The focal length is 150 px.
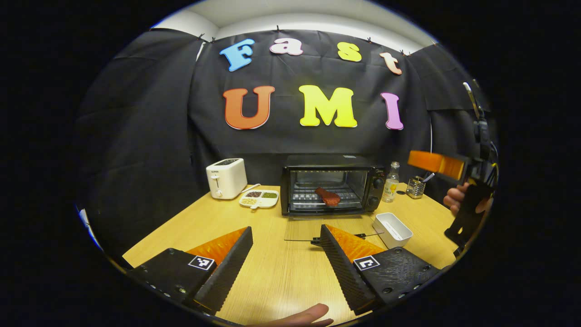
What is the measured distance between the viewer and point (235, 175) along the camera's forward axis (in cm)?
60.7

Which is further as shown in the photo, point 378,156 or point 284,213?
point 378,156

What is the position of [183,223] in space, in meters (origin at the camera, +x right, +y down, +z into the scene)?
(-0.366, 0.226, 0.368)

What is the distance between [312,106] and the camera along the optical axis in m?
0.761

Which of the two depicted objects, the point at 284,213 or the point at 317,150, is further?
the point at 317,150

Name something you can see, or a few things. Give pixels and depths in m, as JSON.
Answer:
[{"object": "food", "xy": [328, 196], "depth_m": 0.485}, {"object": "toaster", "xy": [226, 177], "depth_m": 0.549}, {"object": "bottle", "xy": [391, 182], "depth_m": 0.490}, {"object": "table", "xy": [272, 272], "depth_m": 0.233}]

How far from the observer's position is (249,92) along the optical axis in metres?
0.735

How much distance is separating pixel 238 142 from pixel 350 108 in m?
0.699

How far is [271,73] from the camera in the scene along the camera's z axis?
717 millimetres

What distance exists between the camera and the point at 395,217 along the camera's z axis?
13.58 inches

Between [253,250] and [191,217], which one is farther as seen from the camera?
[191,217]

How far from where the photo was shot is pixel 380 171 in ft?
1.313

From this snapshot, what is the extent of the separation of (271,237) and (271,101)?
0.758 metres

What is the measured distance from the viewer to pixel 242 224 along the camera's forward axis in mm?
421

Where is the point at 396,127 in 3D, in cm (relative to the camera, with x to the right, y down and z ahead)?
(72.0, -28.9, 73.9)

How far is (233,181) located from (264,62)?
0.840m

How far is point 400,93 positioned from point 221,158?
1.350m

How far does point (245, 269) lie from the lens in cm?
23.4
